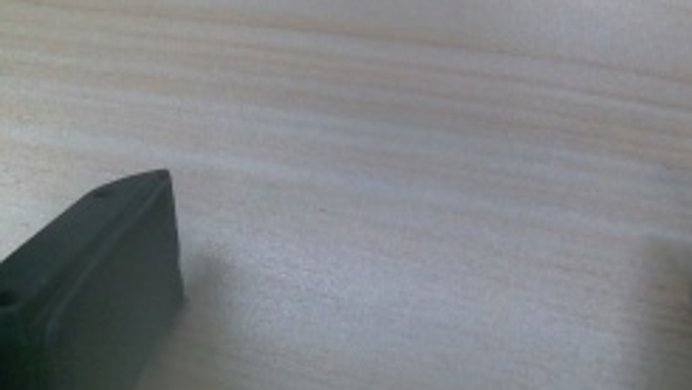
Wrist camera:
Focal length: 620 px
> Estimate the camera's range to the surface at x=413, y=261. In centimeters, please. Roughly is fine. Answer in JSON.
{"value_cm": 10}
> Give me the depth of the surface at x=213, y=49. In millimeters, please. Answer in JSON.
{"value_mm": 124}
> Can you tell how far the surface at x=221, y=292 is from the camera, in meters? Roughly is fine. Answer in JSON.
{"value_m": 0.10}
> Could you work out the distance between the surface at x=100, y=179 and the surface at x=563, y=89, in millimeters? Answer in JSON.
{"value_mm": 88}
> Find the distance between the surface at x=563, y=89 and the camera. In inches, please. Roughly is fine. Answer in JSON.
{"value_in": 5}
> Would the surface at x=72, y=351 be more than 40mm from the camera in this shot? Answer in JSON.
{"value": true}
